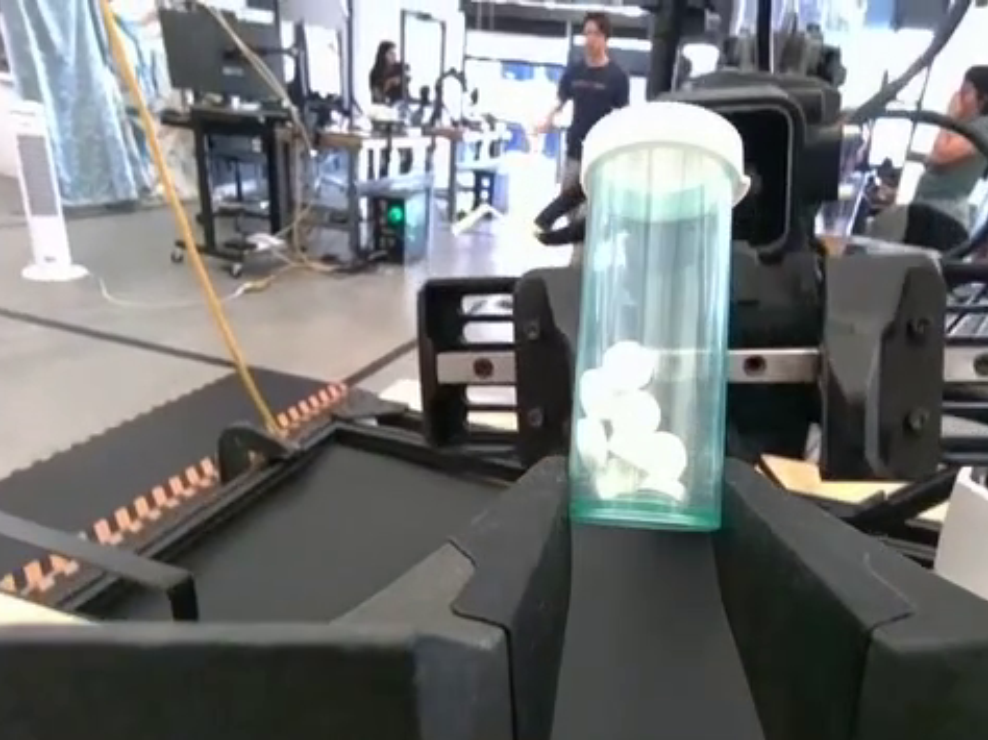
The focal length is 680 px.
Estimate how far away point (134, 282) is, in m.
3.714
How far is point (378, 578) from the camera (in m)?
0.513
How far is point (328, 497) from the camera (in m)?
0.607
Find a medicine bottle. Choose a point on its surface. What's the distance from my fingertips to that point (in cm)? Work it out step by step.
Where the fingertips would meet: pixel (639, 500), depth ≈ 11.0 cm
Medicine bottle: pixel (661, 165), depth ≈ 10.5 cm
Forward = object depth - fingertip depth = 10.5 - 11.0 = -0.5 cm
Right of the fingertips ≈ 0.3 cm
Down from the fingertips ≈ -5.3 cm
Total distance = √(forward² + right² + down²) = √((-0.5)² + 0.3² + (-5.3)²) = 5.3 cm
